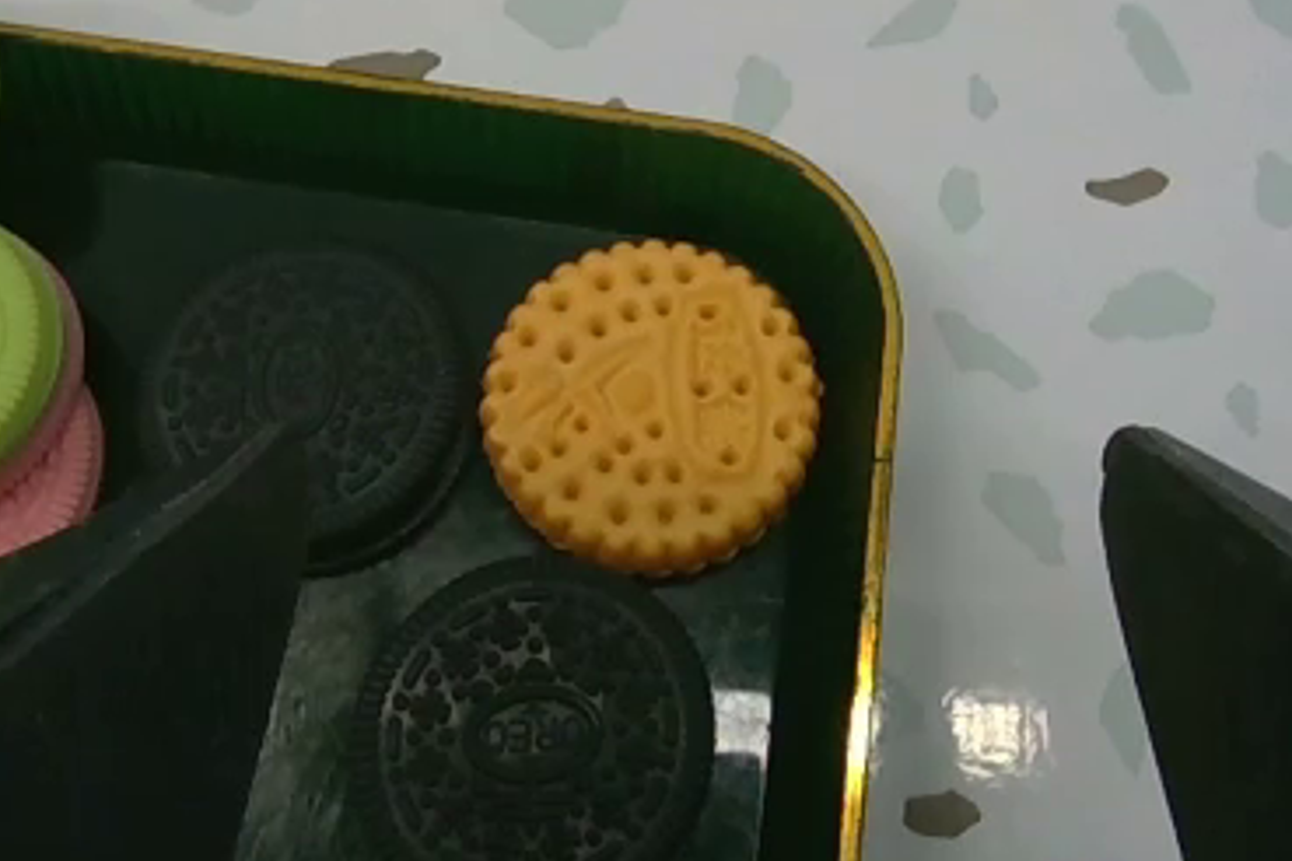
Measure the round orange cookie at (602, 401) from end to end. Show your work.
Real size ≈ 4.6 cm
Edges: (483, 388), (817, 425)
Apparent size = √((817 - 483)² + (425 - 388)²) = 336 px
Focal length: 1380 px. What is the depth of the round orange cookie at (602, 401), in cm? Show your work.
Depth = focal length · real size / apparent size = 1380 · 4.6 / 336 = 18.9 cm
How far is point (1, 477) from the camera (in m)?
0.176
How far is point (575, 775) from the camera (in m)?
0.169
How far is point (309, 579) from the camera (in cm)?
19.1
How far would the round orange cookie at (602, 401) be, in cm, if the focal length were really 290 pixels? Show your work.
Depth = focal length · real size / apparent size = 290 · 4.6 / 336 = 4.0 cm
